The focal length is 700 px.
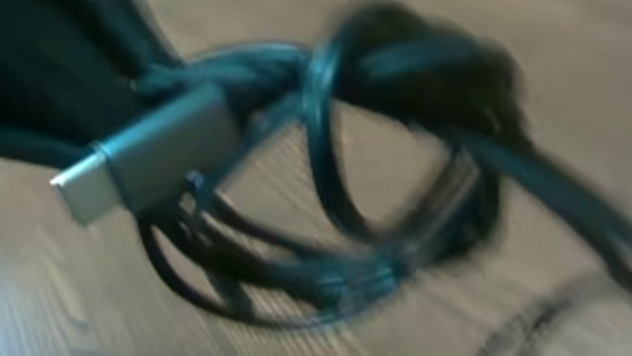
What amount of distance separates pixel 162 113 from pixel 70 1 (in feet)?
0.104

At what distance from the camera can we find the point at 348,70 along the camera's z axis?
0.121 metres

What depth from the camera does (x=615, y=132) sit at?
1.778 feet

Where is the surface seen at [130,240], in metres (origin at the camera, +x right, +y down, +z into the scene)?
(-0.173, 0.058, 0.643)

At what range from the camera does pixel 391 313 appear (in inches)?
19.37

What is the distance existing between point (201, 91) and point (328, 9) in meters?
0.708

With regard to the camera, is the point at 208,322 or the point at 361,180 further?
the point at 361,180

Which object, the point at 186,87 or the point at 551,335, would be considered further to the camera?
the point at 551,335

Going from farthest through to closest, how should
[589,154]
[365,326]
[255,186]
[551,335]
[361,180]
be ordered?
[255,186]
[361,180]
[589,154]
[365,326]
[551,335]

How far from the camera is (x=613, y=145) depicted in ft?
1.753

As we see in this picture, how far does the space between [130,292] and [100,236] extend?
0.308 ft

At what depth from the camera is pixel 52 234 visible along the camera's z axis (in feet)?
2.274

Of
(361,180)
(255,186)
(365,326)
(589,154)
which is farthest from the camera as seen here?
(255,186)

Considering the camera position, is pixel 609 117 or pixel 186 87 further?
pixel 609 117

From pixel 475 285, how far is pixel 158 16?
66.3 cm

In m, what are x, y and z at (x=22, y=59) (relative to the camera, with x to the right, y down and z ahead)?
(-0.058, -0.023, 0.134)

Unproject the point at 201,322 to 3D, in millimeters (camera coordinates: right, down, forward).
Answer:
(-90, 113, 544)

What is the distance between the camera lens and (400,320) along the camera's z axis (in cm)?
48.6

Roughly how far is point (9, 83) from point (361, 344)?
0.379 m

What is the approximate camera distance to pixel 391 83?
4.93 inches

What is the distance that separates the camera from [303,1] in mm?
861

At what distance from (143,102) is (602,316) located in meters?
0.378

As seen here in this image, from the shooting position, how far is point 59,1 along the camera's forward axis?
0.144 m
